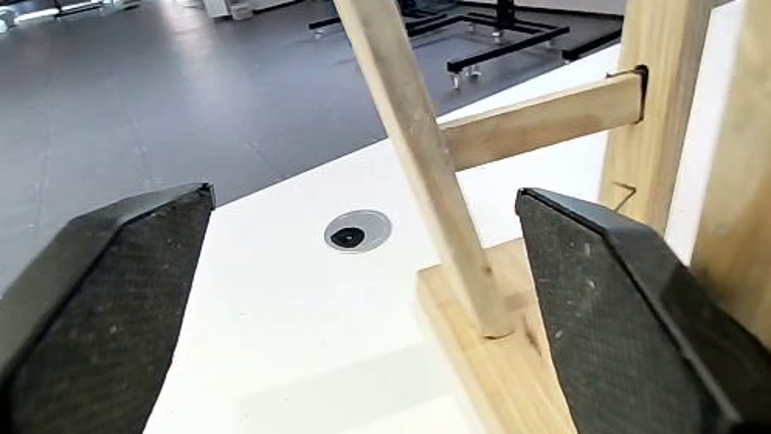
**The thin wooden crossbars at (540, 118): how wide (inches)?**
0.8

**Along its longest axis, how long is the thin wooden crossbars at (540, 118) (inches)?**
3.6

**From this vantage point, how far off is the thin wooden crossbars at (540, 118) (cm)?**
20.1

